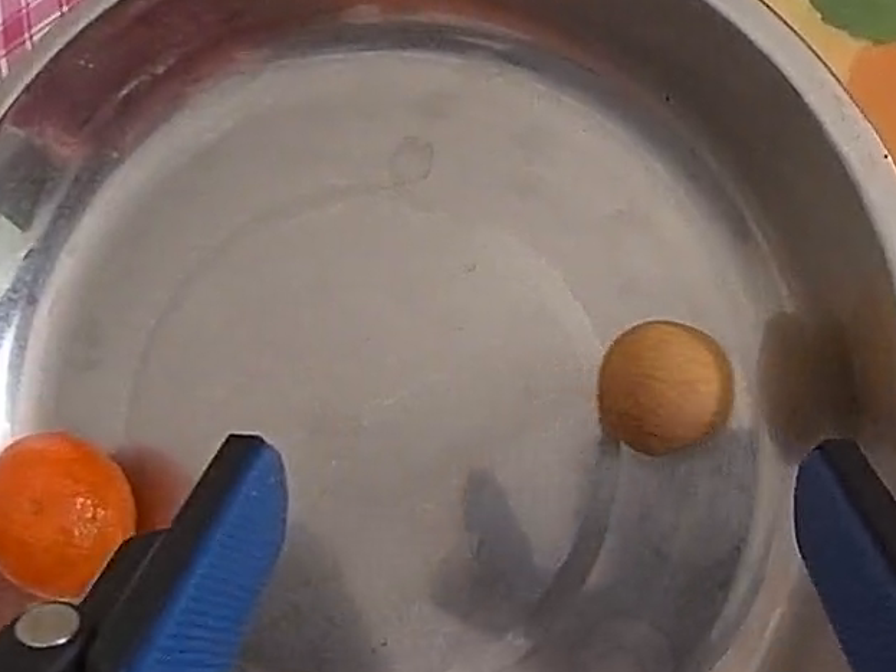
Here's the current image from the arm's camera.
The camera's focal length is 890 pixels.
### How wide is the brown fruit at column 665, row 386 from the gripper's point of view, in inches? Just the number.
1

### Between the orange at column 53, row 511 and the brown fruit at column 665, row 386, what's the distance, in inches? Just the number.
5

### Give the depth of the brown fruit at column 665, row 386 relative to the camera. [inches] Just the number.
6

